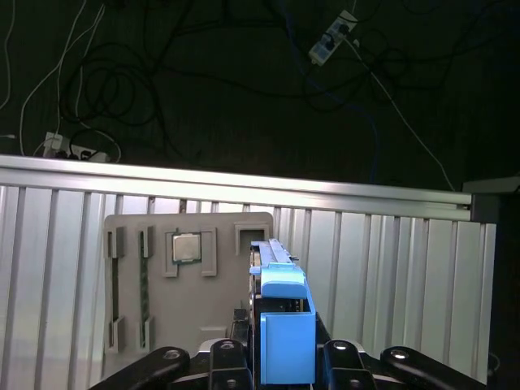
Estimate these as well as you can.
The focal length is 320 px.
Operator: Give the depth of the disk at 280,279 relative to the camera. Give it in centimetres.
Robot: 13.2
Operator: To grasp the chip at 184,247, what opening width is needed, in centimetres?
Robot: 3.3
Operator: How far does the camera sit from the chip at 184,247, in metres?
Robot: 0.389
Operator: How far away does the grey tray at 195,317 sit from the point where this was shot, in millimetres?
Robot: 396
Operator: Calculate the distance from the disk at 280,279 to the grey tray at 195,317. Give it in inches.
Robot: 11.8
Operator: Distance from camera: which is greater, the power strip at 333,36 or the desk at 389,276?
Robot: power strip
